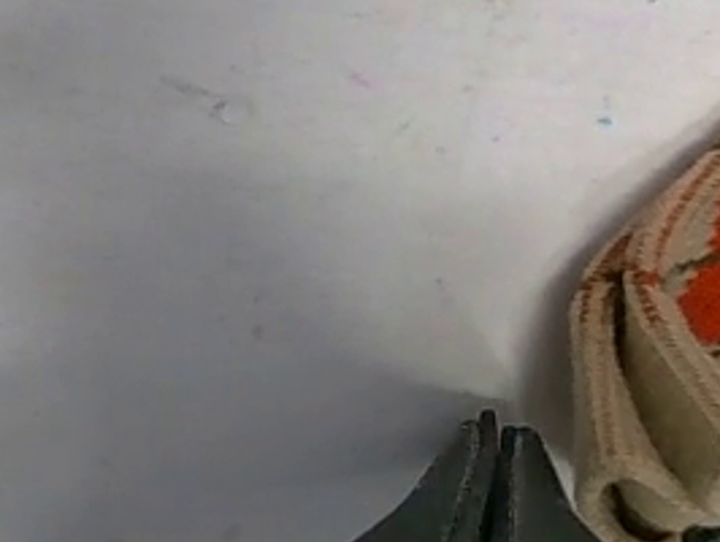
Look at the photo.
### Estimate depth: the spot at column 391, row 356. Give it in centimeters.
Estimated at 13.8 centimeters.

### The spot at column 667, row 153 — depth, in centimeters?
14.7 centimeters from the camera.

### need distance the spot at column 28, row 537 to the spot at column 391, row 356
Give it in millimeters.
Estimated: 47 millimeters.

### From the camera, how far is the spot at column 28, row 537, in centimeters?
Looks like 12.4 centimeters.

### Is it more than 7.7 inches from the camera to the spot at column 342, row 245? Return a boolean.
False

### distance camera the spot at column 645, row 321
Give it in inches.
Close to 5.6 inches.

